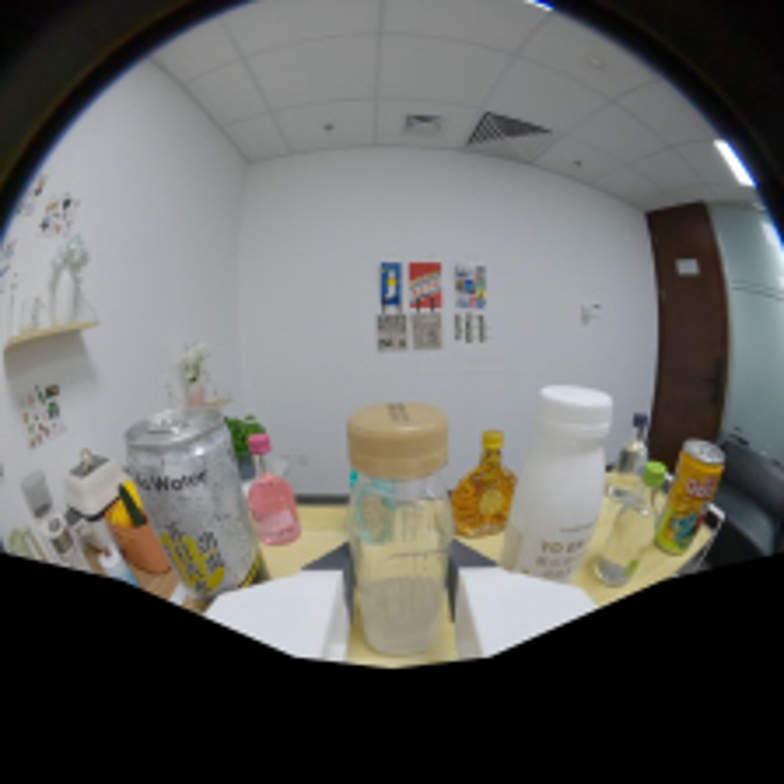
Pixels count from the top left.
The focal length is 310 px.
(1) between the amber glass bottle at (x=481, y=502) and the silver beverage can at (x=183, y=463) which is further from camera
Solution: the amber glass bottle
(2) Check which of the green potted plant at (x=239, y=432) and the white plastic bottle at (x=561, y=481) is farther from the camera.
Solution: the green potted plant
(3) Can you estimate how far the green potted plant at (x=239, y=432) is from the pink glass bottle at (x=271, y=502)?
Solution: 118 cm
